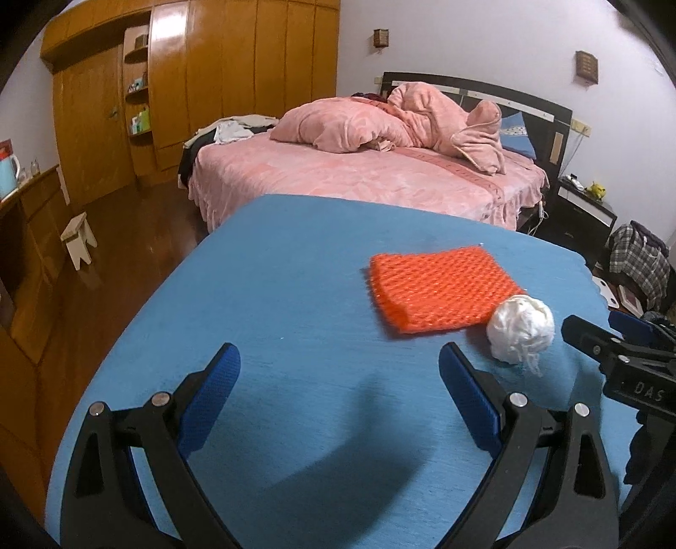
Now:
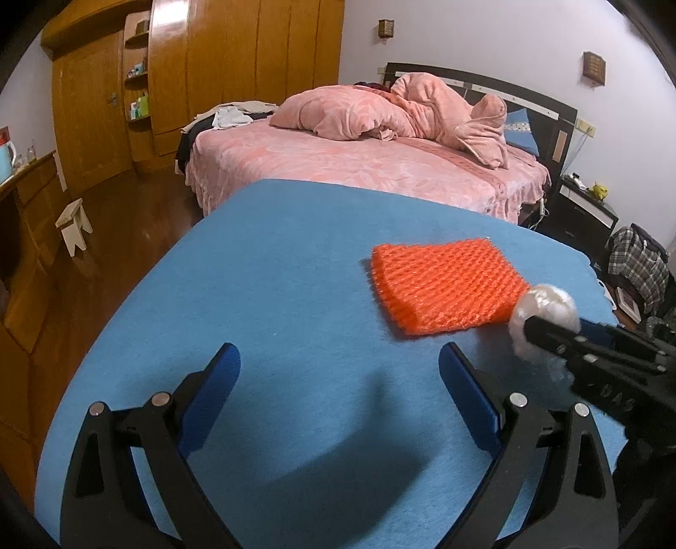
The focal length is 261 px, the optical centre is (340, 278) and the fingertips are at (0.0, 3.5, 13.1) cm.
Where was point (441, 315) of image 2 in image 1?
[431, 314]
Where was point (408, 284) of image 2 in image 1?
[402, 289]
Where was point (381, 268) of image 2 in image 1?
[378, 276]
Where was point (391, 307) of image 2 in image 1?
[386, 310]
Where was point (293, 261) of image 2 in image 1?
[293, 272]
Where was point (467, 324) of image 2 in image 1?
[458, 324]
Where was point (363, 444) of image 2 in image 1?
[360, 443]
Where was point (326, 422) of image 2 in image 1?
[322, 423]
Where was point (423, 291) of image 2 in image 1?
[416, 295]
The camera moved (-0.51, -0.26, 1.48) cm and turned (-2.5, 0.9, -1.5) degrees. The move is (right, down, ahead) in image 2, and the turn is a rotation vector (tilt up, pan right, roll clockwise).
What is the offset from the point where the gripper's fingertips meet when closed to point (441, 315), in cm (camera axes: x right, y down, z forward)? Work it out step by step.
In image 1: (431, 314)
Lens distortion: small
Corrected for the turn = (431, 314) rotated by (2.5, -0.9, 1.5) degrees = (425, 305)
Shift in x = 425 − 441 = -16 px
Pixels from centre = 425 − 340 = 85 px
Depth = (focal length × move right − pixels from centre × move ahead) / shift = (261 × (-0.51) − 85 × 1.48) / (-16) = (-133.11 − 125.8) / (-16) = -258.91 / (-16) = 16.2 cm
Right of the camera ≈ 6.7 cm
Down from the camera ≈ 2.5 cm
From the fingertips = (right, down, depth) − fingertips = (6.7, 2.5, 16.2) − (0.0, 3.5, 13.1) = (6.7, -1.0, 3.1) cm
If I closed now, would that point be between the fingertips? no
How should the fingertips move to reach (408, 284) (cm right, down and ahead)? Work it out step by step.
In image 1: (402, 289)
Lens distortion: small
Corrected for the turn = (402, 289) rotated by (2.5, -0.9, 1.5) degrees = (397, 279)
Shift in x = 397 − 408 = -11 px
Pixels from centre = 397 − 340 = 57 px
Depth = (focal length × move right − pixels from centre × move ahead) / shift = (261 × (-0.51) − 57 × 1.48) / (-11) = (-133.11 − 84.36) / (-11) = -217.47 / (-11) = 19.8 cm
Right of the camera ≈ 5.3 cm
Down from the camera ≈ 0.5 cm
From the fingertips = (right, down, depth) − fingertips = (5.3, 0.5, 19.8) − (0.0, 3.5, 13.1) = (5.3, -3.0, 6.7) cm
If I closed now, would that point be between the fingertips? no
